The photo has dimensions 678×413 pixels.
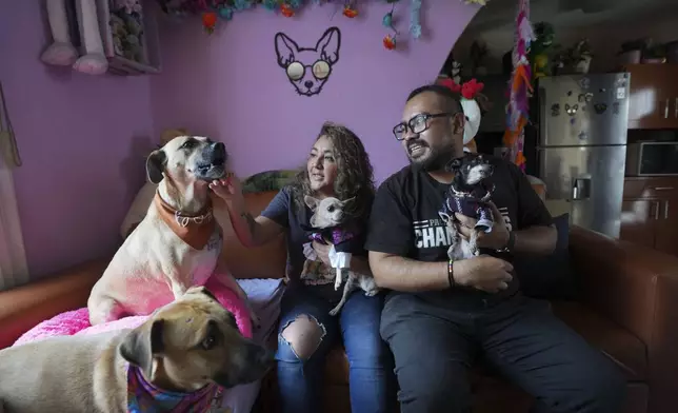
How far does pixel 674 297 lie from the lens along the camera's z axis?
150 cm

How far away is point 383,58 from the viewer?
2709mm

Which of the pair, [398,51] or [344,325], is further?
[398,51]

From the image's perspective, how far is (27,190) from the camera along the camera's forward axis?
5.91ft

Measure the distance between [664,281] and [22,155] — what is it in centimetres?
257

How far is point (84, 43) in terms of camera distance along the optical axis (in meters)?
1.91

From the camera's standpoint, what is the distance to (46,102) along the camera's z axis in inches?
74.7

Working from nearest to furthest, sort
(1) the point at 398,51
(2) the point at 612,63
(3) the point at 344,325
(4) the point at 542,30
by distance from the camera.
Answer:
(3) the point at 344,325 < (1) the point at 398,51 < (4) the point at 542,30 < (2) the point at 612,63

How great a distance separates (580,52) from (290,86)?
3273 millimetres

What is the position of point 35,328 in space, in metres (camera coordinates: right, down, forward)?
(-1.04, 0.41, 1.43)

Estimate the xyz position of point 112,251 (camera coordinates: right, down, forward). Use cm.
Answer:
(-128, 25, 236)

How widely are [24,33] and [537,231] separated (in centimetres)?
222

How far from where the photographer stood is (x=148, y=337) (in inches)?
37.7

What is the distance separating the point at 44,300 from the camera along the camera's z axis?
5.16 feet

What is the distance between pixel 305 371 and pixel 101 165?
1617 mm

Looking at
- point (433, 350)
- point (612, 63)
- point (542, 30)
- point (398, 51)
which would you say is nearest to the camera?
point (433, 350)

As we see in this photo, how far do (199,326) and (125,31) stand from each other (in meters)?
1.99

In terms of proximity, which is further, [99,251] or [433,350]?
[99,251]

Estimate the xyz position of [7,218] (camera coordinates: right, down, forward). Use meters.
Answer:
(-1.32, 0.05, 1.67)

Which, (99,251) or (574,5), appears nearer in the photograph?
(99,251)

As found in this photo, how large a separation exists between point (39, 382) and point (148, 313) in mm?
531

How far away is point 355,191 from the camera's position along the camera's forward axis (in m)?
1.73

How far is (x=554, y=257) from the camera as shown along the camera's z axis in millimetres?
1932
